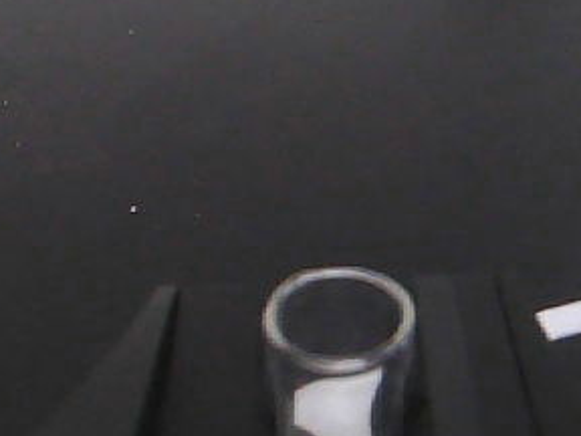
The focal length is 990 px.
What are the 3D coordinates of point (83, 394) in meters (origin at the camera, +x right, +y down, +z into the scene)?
(-0.019, 0.016, 0.097)

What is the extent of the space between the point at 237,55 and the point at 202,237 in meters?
0.148

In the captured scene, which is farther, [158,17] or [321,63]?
[158,17]

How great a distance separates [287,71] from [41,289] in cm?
17.9

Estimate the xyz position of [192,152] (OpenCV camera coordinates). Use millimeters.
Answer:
(-40, -27, 411)

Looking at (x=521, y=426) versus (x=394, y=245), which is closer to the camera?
(x=521, y=426)

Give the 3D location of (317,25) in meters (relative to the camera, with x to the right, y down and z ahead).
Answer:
(0.014, -0.101, 0.513)

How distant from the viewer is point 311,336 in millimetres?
108

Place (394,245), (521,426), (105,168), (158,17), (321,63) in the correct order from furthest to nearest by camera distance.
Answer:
(158,17) → (321,63) → (105,168) → (394,245) → (521,426)

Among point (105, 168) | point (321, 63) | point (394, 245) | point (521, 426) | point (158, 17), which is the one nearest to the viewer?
point (521, 426)

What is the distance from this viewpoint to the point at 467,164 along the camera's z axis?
0.403m

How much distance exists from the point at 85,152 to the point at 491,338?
0.323m

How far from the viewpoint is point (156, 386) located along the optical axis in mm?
101

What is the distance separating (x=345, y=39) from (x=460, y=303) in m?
0.398

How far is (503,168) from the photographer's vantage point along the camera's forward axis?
0.400m

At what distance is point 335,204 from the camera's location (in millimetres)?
380

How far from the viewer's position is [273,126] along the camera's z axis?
1.405ft

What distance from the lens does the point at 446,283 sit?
119 mm

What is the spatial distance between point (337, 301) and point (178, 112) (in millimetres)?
339

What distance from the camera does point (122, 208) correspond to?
378 mm

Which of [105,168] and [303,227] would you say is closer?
[303,227]

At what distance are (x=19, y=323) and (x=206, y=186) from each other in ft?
0.308

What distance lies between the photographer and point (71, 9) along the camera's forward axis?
1.730ft
